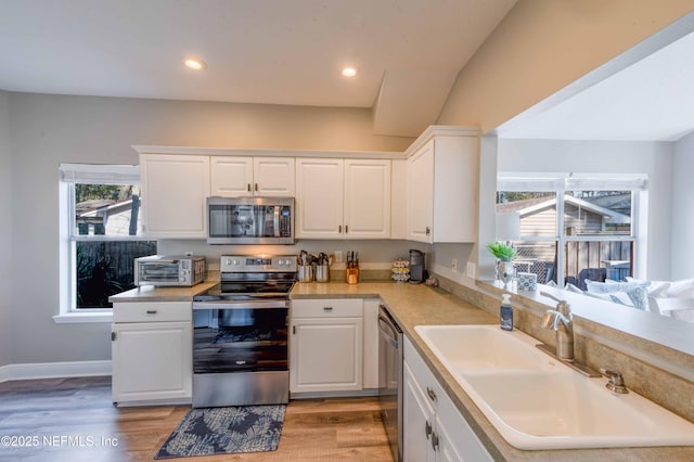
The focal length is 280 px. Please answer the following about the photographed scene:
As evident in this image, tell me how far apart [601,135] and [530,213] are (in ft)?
3.50

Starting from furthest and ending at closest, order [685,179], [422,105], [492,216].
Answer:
[685,179]
[422,105]
[492,216]

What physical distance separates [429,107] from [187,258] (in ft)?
8.70

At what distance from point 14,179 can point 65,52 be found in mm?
1508

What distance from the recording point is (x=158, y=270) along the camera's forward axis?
96.0 inches

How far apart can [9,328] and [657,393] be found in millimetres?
4643

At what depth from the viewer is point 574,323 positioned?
1239mm

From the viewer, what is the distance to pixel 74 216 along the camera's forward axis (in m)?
2.87

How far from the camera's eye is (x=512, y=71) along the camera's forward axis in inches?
66.1

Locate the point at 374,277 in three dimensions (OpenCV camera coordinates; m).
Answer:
(0.30, 0.49, 3.00)

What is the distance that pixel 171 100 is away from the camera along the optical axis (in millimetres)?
2842

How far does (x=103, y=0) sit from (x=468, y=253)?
2.83 meters

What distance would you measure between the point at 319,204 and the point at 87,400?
102 inches

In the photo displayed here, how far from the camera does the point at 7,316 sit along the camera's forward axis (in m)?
2.69

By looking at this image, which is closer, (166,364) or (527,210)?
(166,364)

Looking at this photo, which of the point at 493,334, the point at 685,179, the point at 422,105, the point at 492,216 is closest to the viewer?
the point at 493,334

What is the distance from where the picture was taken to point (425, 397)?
127 centimetres

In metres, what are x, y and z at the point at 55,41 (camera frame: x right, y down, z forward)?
(-2.06, -1.34, 1.98)

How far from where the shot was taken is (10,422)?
211cm

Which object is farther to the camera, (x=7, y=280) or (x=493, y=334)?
(x=7, y=280)

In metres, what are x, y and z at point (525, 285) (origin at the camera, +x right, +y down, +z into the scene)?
(1.08, 0.33, 1.70)

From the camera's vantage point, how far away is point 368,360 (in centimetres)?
241
